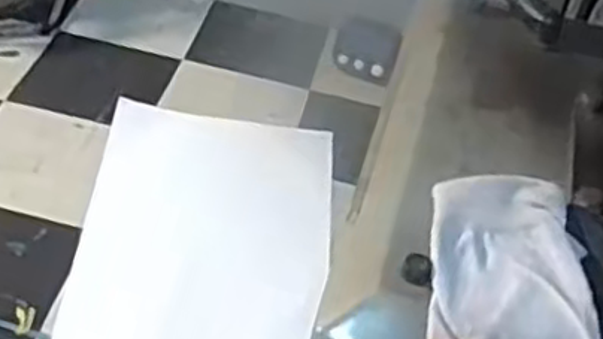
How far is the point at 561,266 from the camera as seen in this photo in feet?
1.73

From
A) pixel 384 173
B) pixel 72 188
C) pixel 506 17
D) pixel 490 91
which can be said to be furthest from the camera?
pixel 72 188

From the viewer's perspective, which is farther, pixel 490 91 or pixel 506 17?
pixel 506 17

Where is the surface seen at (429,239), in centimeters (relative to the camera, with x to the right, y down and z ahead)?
(7.3, 4.0, 53.4)

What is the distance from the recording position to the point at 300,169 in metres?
0.86

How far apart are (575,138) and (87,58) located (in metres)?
0.53

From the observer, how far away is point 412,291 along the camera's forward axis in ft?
1.68

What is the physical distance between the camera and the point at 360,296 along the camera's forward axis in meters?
0.52

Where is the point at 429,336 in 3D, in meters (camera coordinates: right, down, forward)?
(0.068, 0.089, 0.499)

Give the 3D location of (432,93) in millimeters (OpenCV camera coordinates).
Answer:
(93, -54, 656)

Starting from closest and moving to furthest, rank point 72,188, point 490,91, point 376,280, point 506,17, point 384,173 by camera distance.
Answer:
1. point 376,280
2. point 384,173
3. point 490,91
4. point 506,17
5. point 72,188

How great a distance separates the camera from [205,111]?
36.68 inches

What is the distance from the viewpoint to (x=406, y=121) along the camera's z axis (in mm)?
636

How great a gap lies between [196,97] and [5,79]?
19.3cm

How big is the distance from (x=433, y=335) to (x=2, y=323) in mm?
368

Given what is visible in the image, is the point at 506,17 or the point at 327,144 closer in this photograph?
the point at 506,17

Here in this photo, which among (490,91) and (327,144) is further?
(327,144)

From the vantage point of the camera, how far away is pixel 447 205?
55.2 cm

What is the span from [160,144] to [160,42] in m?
0.17

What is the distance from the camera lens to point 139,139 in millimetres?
872

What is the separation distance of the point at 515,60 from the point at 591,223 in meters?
0.18

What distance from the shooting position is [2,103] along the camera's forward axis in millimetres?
884
